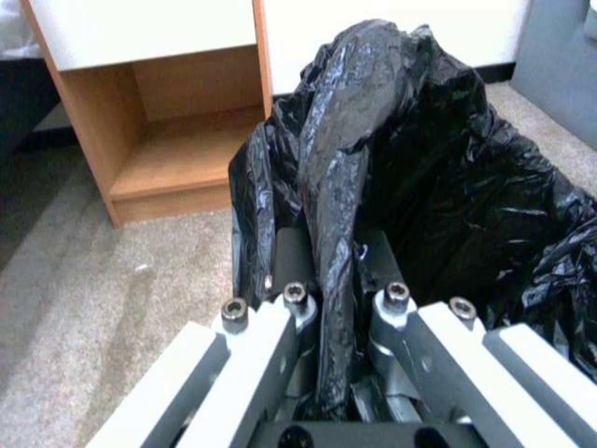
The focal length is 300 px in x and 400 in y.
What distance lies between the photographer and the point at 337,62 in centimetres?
11.7

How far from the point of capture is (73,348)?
50.8 centimetres

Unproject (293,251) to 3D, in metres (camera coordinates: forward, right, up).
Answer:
(0.115, -0.001, -0.009)

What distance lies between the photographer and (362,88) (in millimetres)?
108

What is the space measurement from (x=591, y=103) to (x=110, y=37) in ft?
3.548

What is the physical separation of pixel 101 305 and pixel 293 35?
74.3cm

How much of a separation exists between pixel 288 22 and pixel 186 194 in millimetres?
506

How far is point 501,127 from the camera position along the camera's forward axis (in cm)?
18.2

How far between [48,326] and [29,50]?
38.3cm

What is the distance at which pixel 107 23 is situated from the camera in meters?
0.507

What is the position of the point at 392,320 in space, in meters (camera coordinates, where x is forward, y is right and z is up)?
(0.090, 0.028, -0.022)

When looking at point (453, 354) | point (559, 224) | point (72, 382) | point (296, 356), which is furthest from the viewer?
point (72, 382)

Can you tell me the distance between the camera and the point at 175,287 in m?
0.588

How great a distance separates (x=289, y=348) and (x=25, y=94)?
2.523ft

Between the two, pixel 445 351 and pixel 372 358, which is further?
pixel 372 358

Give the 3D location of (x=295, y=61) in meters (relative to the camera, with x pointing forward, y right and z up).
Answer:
(0.960, -0.003, 0.380)

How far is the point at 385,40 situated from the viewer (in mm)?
113

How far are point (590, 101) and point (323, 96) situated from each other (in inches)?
38.55

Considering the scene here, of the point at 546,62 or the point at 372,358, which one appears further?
the point at 546,62

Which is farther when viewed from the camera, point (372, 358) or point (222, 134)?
point (222, 134)

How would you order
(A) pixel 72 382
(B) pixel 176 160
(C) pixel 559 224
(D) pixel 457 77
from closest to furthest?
(D) pixel 457 77 → (C) pixel 559 224 → (A) pixel 72 382 → (B) pixel 176 160

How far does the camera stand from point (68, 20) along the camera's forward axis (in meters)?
0.502

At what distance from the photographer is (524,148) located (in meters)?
0.189
